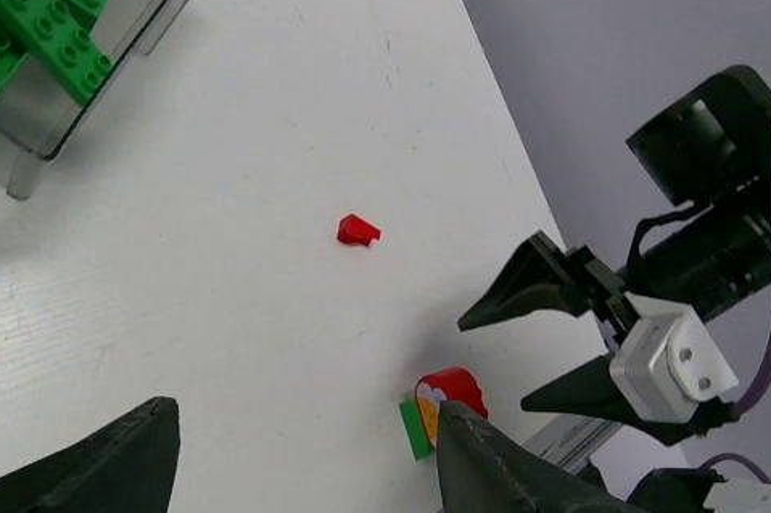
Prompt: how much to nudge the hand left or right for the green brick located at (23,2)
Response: 144 mm left

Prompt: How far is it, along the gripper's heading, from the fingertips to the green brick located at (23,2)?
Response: 237 mm

